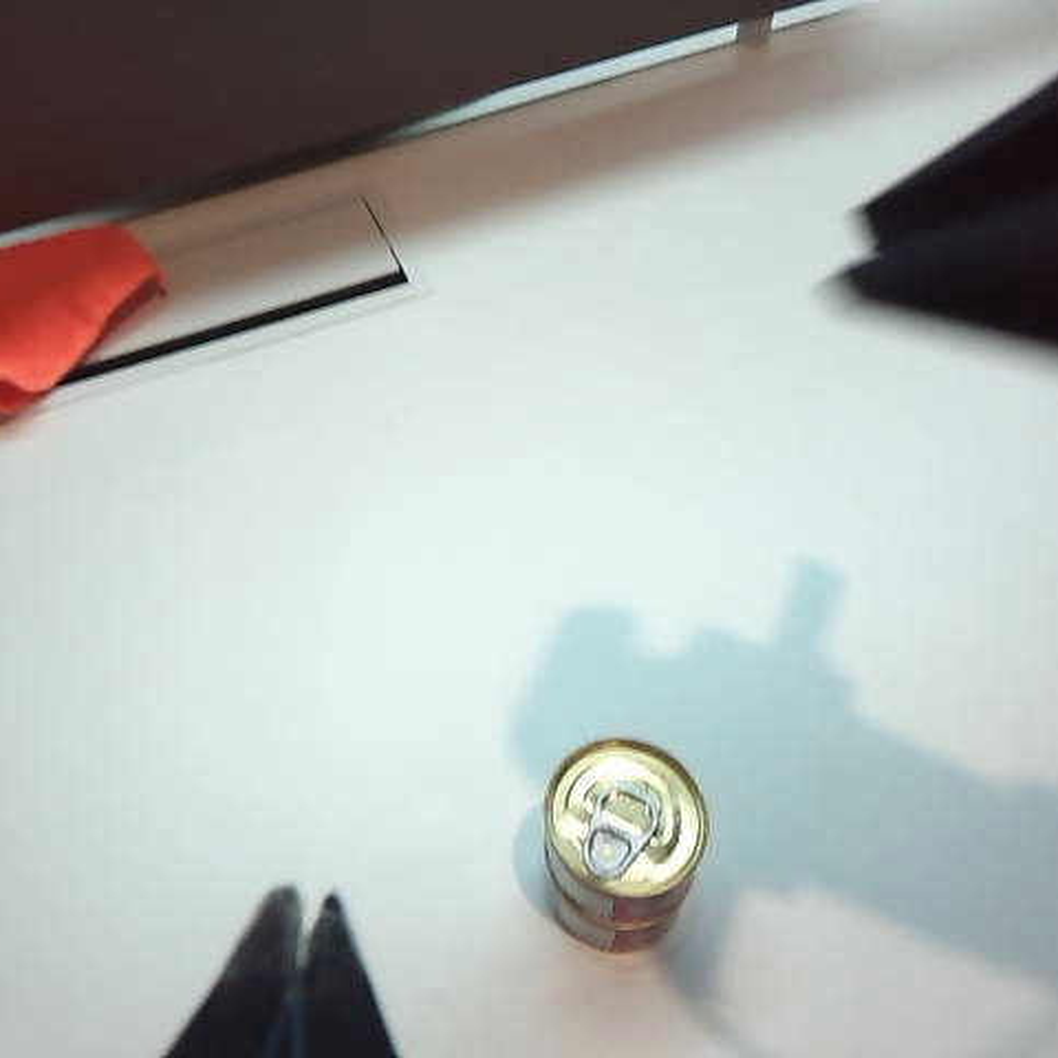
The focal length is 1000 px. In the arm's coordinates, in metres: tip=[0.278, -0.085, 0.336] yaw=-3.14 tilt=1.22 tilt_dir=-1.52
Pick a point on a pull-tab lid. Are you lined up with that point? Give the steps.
Pull-tab lid: pixel (627, 823)
Going straight down, the gripper lands: below the image
Offset right in the image ≈ 0.054 m
Offset up in the image ≈ 0.115 m
Image right, in the arm's axes = (cos(yaw), sin(yaw)) = (cos(-3.14), sin(-3.14)) = (-1.000, -0.002)
Image up, in the arm's axes = (-sin(yaw), cos(yaw)) = (0.002, -1.000)
Move = offset right × image right + offset up × image up = 0.054 × (-1.000, -0.002) + 0.115 × (0.002, -1.000) = (-0.054, -0.115) m
Goal = tip + move = (0.278, -0.085) + (-0.054, -0.115) = (0.224, -0.200) m
Distance to move = √((-0.054)² + (-0.115)²) = 0.127 m
Lined up (within 0.02 m)? 0.127 ≥ 0.02, so no
